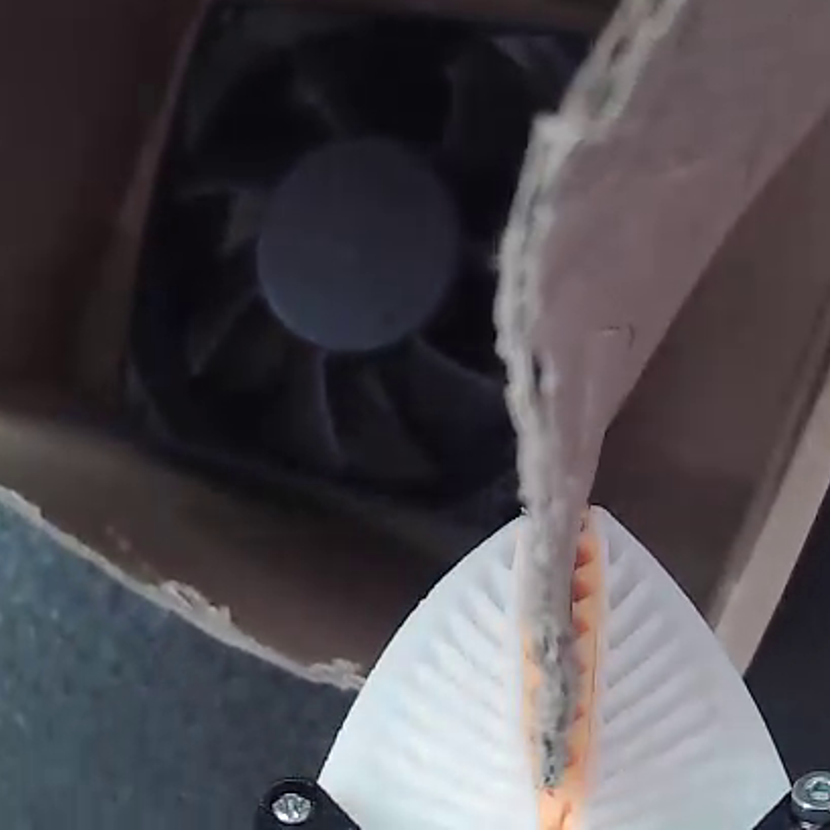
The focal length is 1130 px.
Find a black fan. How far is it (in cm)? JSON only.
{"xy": [313, 337], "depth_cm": 21.0}
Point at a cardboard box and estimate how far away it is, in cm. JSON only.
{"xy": [759, 333], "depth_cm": 22.3}
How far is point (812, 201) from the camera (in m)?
0.222
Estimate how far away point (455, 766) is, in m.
0.109
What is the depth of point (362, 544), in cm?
21.8
